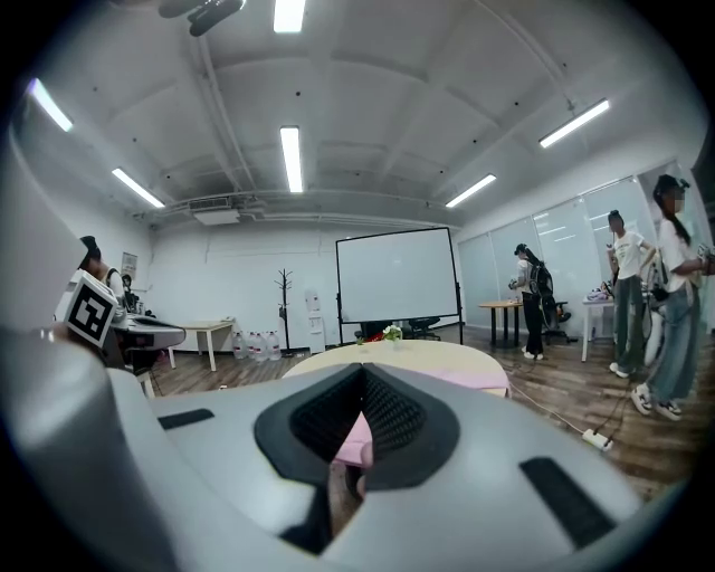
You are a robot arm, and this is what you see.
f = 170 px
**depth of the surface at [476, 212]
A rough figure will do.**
The depth is 12 feet.

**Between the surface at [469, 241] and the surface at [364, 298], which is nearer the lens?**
The nearer one is the surface at [364, 298].

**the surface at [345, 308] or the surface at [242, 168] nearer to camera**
That's the surface at [345, 308].

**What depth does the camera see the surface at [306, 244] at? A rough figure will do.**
Close to 12 feet.

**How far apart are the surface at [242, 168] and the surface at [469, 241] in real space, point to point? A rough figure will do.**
The distance is about 18 feet.

